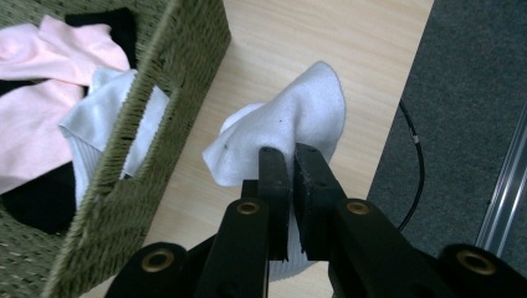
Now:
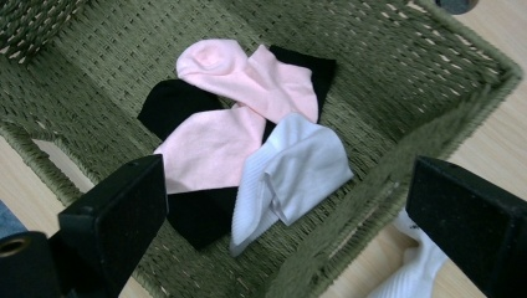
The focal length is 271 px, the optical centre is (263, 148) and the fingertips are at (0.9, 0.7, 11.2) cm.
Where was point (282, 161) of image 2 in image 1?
[80, 111]
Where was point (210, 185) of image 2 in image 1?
[47, 167]
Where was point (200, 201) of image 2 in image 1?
[44, 187]
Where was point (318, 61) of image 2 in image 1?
[114, 14]
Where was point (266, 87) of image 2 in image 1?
[67, 55]
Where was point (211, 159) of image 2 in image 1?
[36, 141]
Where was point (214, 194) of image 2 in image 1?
[56, 174]
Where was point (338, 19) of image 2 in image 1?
out of view
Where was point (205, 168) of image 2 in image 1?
[33, 152]
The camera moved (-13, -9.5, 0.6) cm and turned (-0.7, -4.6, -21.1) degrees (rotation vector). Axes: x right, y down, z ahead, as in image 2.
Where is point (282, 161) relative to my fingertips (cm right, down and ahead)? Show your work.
Same point in image 1: (80, 111)
Lens distortion: small
Corrected for the turn = (80, 111) rotated by (0.7, 4.6, 21.1) degrees = (134, 53)
Disparity in x = 134 − 282 = -148 px
Pixels from centre = 134 − 263 = -129 px
Depth = (focal length × move right − pixels from centre × move ahead) / disparity = (271 × (-13) − (-129) × 0.6) / (-148) = (-3523 − (-77.4)) / (-148) = -3445.6 / (-148) = 23.3 cm
Right of the camera = (x − centre x) × depth / focal length = (282 − 263) × 23.3 / 271 = 1.6 cm
Down from the camera = (y − centre y) × depth / focal length = (161 − 148) × 23.3 / 271 = 1.1 cm
From the fingertips = (right, down, depth) − fingertips = (1.6, 1.1, 23.3) − (0.9, 0.7, 11.2) = (0.7, 0.4, 12.1) cm
Between the fingers? no
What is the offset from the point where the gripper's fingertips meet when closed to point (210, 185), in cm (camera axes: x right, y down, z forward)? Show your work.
Same point in image 1: (47, 167)
Lens distortion: small
Corrected for the turn = (47, 167) rotated by (0.7, 4.6, 21.1) degrees = (88, 92)
Disparity in x = 88 − 210 = -122 px
Pixels from centre = 88 − 263 = -175 px
Depth = (focal length × move right − pixels from centre × move ahead) / disparity = (271 × (-13) − (-175) × 0.6) / (-122) = (-3523 − (-105)) / (-122) = -3418 / (-122) = 28.0 cm
Right of the camera = (x − centre x) × depth / focal length = (210 − 263) × 28.0 / 271 = -5.5 cm
Down from the camera = (y − centre y) × depth / focal length = (185 − 148) × 28.0 / 271 = 3.8 cm
From the fingertips = (right, down, depth) − fingertips = (-5.5, 3.8, 28.0) − (0.9, 0.7, 11.2) = (-6.4, 3.1, 16.8) cm
Between the fingers? no
